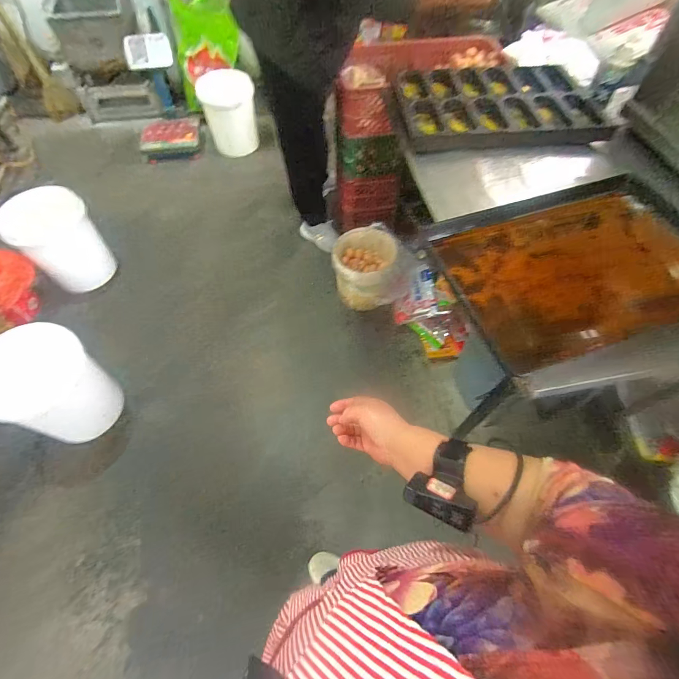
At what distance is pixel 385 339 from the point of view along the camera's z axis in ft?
5.165

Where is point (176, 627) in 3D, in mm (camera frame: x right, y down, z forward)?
(-479, 849, 1081)

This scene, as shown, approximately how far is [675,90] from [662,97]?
5.4 centimetres

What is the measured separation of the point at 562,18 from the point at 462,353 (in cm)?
201.1

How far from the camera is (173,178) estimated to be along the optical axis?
2.238m

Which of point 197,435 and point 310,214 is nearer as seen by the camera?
point 197,435

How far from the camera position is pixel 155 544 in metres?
1.173

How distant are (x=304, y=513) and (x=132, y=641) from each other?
582 mm

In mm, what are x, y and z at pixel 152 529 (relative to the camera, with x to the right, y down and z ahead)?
(-609, 619, 1193)

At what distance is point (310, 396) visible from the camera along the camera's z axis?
1.417 metres

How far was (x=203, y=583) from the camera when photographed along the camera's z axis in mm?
1145

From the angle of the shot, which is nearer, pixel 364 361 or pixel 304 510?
pixel 304 510

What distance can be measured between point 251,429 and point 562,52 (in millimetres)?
1854

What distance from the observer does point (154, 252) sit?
185.1 centimetres

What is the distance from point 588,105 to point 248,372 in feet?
4.809

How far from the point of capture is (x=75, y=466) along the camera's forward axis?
129.1cm

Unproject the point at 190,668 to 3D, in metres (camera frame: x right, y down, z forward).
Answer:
(-0.423, 0.933, 1.042)

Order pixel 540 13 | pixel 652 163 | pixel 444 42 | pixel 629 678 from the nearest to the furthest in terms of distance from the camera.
pixel 629 678
pixel 652 163
pixel 444 42
pixel 540 13

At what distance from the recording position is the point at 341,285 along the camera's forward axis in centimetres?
166.3

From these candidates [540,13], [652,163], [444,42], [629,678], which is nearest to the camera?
[629,678]

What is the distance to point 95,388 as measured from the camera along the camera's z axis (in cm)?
133.1

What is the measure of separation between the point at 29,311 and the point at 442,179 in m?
1.734
